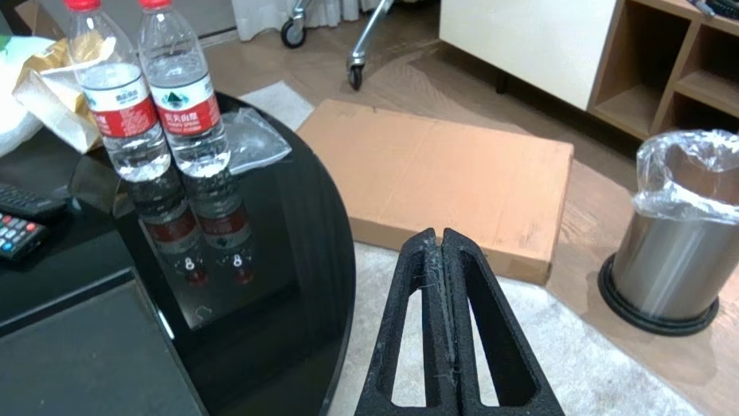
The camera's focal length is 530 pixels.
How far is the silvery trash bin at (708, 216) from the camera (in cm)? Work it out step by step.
Real span ≈ 37.4 cm
Opposite edges: (671, 334), (735, 135)
Span in the image = √((735 - 671)² + (334 - 135)²) = 209 px
Depth = focal length × real span / span in the image = 530 × 37.4 / 209 = 94.8 cm
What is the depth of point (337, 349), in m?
0.445
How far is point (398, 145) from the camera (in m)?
1.358
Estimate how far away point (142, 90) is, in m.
0.560
